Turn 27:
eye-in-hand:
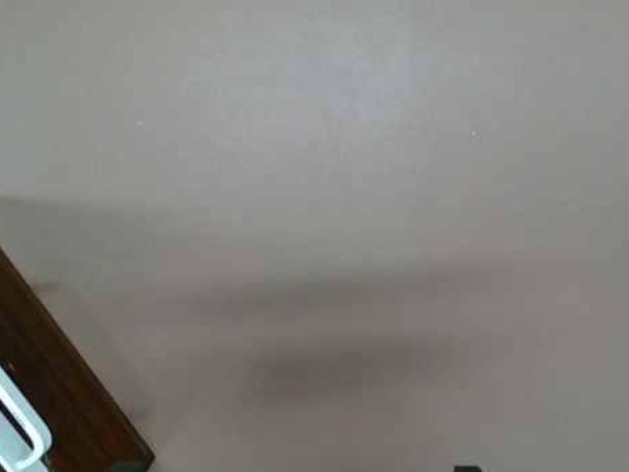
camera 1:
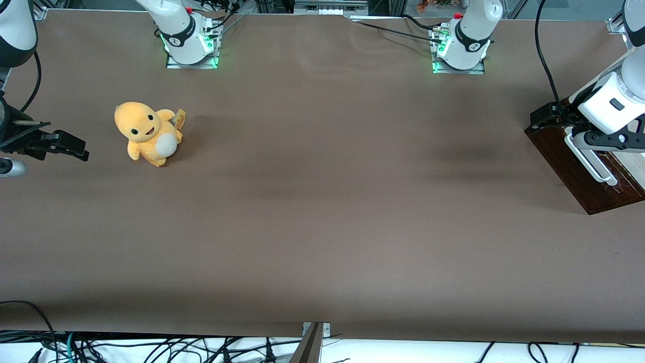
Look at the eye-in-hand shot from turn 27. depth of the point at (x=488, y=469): 59.7 cm
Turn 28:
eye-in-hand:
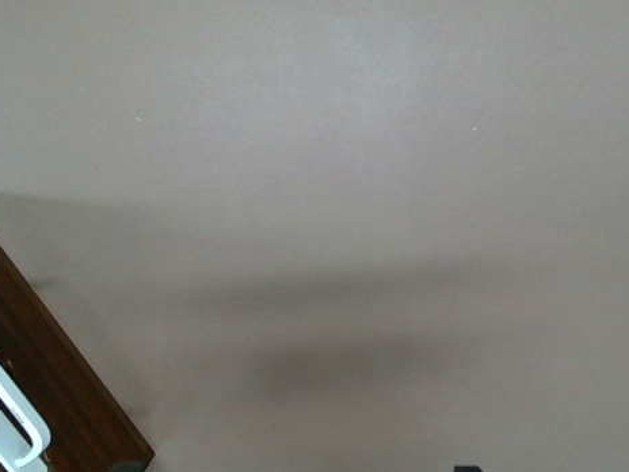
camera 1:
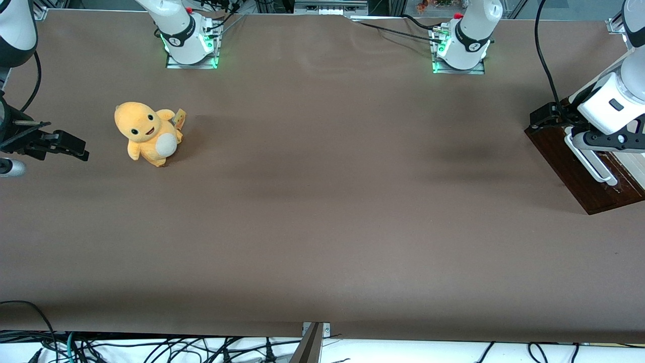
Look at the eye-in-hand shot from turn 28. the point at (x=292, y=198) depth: 55.6 cm
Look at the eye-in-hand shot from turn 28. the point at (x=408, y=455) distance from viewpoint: 59.8 cm
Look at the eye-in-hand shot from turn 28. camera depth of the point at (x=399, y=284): 56.5 cm
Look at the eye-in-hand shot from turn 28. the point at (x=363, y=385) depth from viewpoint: 58.6 cm
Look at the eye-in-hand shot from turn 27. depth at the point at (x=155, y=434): 60.4 cm
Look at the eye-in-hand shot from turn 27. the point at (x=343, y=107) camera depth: 54.1 cm
